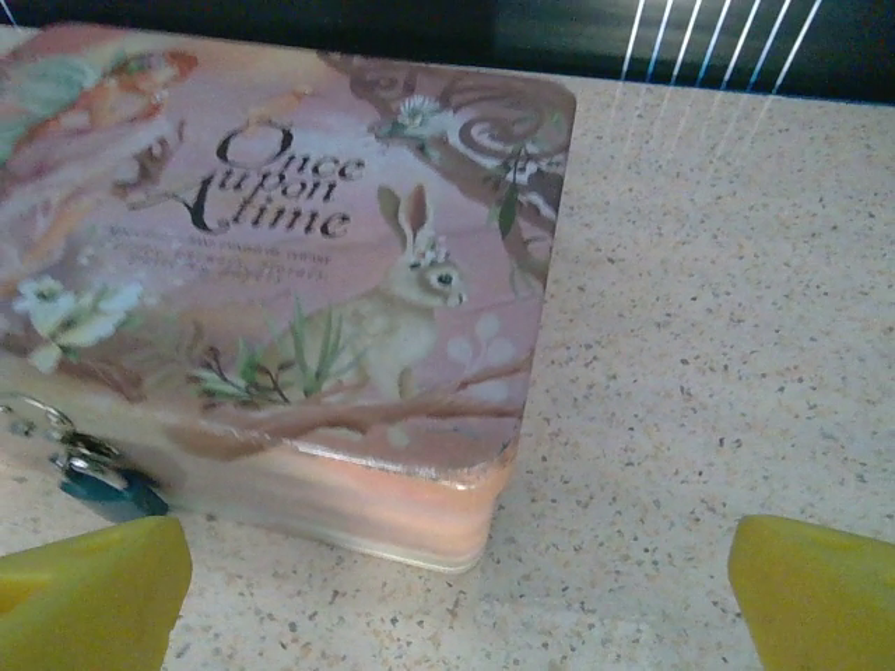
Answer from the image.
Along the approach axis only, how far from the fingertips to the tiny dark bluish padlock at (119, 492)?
5.9 cm from the fingertips.

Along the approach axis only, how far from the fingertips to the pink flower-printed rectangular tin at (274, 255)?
8.7 cm from the fingertips.

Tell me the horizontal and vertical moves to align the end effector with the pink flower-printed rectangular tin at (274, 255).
Move the gripper 5.3 cm to the left and 2.4 cm up.

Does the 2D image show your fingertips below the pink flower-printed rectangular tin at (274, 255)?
Yes.

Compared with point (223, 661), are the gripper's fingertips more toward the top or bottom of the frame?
The gripper's fingertips are closer to the top edge than point (223, 661).

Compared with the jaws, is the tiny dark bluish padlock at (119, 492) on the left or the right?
Should be left.

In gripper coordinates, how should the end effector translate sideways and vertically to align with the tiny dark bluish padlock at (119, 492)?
The sideways and vertical offset from the gripper's axis to the tiny dark bluish padlock at (119, 492) is 10.2 cm to the left and 4.2 cm down.

